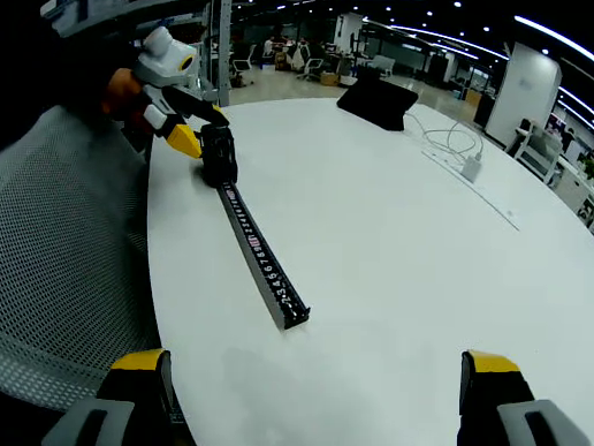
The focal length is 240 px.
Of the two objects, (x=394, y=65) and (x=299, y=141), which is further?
(x=394, y=65)

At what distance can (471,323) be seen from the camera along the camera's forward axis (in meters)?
0.21

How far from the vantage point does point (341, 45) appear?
467.1cm

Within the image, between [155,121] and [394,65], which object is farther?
[394,65]

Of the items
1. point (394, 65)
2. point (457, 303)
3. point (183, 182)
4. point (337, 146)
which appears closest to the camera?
point (457, 303)

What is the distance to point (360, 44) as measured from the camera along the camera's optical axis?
15.245 feet

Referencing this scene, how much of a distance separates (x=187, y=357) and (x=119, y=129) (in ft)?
1.28

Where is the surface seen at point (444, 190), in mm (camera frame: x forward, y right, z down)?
(402, 279, -66)

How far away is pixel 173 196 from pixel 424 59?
6865 mm

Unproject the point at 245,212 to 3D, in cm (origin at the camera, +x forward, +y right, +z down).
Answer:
(30.1, -6.4, -1.3)

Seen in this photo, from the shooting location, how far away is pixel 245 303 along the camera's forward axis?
221 millimetres

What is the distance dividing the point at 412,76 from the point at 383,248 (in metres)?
6.58

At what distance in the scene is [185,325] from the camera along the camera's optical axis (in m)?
0.20

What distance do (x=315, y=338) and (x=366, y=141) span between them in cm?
45.7

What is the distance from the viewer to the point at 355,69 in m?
4.31

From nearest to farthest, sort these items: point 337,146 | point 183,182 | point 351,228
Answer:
1. point 351,228
2. point 183,182
3. point 337,146

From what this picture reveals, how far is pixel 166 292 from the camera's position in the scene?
0.724 feet

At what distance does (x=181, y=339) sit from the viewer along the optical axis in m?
0.19

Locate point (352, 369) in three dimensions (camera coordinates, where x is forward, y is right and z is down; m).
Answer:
(0.178, 0.047, 0.124)

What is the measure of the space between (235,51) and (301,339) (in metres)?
5.31

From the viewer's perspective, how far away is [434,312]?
219mm

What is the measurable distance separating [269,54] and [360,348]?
6.43 metres

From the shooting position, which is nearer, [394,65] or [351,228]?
[351,228]
